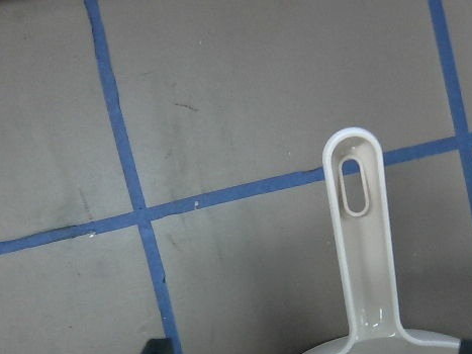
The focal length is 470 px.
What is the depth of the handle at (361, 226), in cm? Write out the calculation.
True size ~ 15.0 cm
Opposite edges: (348, 129), (376, 337)
Apparent size = sqrt((376 - 348)**2 + (337 - 129)**2) = 210 px
Distance from the camera = focal length * true size / apparent size = 470 * 15.0 / 210 = 33.6 cm
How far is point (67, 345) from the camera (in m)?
0.345
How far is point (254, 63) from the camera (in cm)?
33.6
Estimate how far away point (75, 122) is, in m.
0.339
